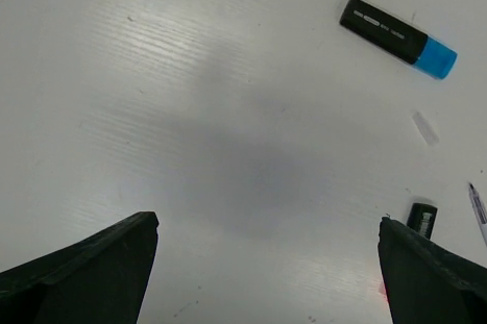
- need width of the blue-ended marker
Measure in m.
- Somewhere near 0.025 m.
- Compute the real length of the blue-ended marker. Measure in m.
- Maybe 0.107 m.
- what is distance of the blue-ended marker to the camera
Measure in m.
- Approximately 0.333 m.
